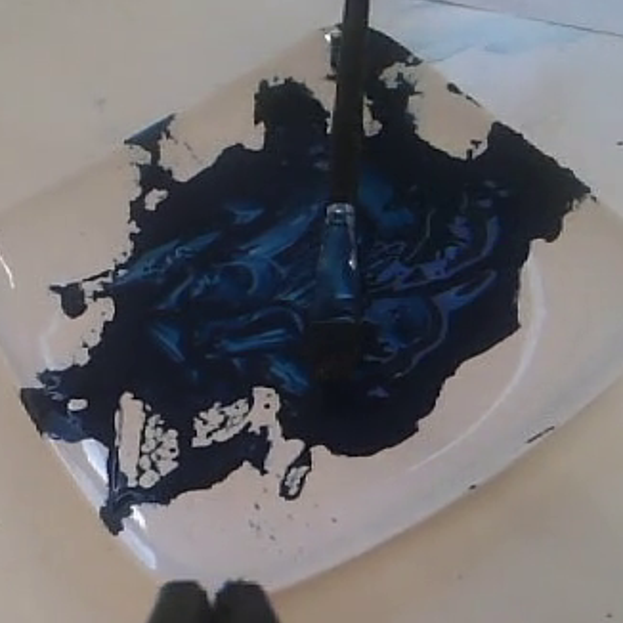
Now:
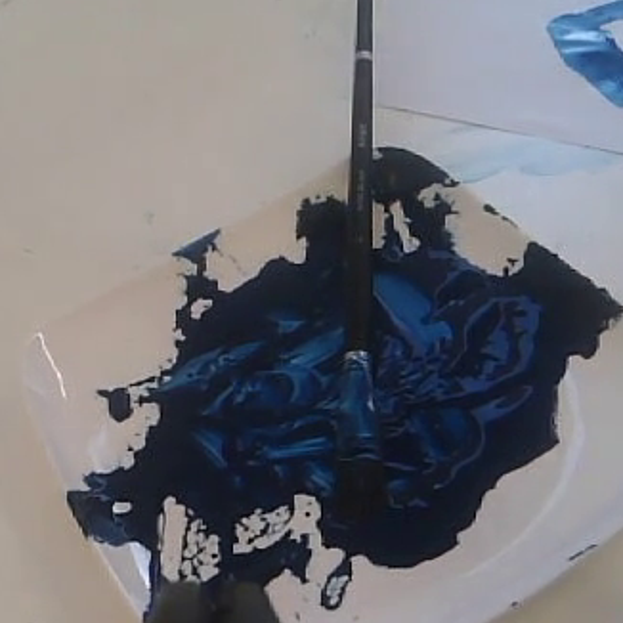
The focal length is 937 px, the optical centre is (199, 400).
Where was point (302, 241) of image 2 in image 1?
[260, 127]
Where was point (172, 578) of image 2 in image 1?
[131, 473]
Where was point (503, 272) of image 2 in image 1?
[467, 155]
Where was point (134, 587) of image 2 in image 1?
[91, 482]
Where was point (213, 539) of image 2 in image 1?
[171, 434]
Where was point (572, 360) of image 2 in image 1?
[535, 243]
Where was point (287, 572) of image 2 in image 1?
[247, 464]
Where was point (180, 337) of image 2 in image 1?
[135, 229]
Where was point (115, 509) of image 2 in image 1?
[70, 406]
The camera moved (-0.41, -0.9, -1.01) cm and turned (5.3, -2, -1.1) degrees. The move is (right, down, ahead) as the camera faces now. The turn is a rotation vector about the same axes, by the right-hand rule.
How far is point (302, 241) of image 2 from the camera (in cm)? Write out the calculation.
In image 1: (260, 127)
Lens distortion: small
With the camera's turn undone = (260, 127) rotated by (-5.3, 2, 1.1) degrees = (296, 220)
Disparity in y = 220 - 241 = -21 px
Pixels from centre = 220 - 400 = -180 px
Depth = (focal length * move down - pixels from centre * move ahead) / disparity = (937 * (-0.9) - (-180) * (-1.01)) / (-21) = (-843.3 - 181.8) / (-21) = -1025.1 / (-21) = 48.8 cm
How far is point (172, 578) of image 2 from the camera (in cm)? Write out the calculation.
In image 1: (131, 473)
Lens distortion: small
With the camera's turn undone = (131, 473) rotated by (-5.3, 2, 1.1) degrees = (161, 560)
Disparity in y = 560 - 578 = -18 px
Pixels from centre = 560 - 400 = 160 px
Depth = (focal length * move down - pixels from centre * move ahead) / disparity = (937 * (-0.9) - 160 * (-1.01)) / (-18) = (-843.3 - (-161.6)) / (-18) = -681.7 / (-18) = 37.9 cm
